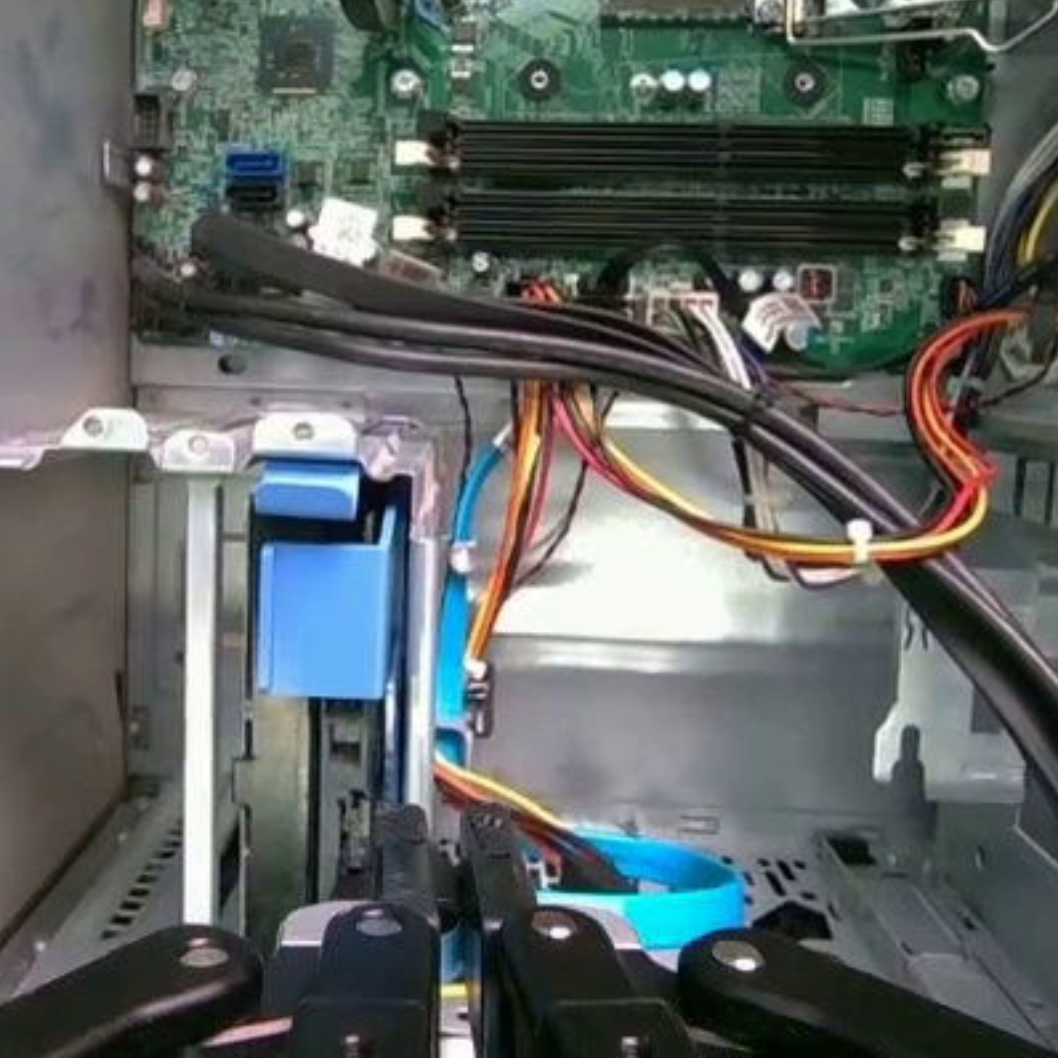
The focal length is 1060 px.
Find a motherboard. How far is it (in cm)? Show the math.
Position in the image: (463, 27)
Endpoints: (138, 64), (991, 78)
Span in the image = sqrt((991 - 138)**2 + (78 - 64)**2) = 853 px
True span ~ 24.8 cm
Distance = focal length * true span / span in the image = 1060 * 24.8 / 853 = 30.8 cm
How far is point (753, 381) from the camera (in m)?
0.26
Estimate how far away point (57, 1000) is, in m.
0.10
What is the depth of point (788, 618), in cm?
32.9
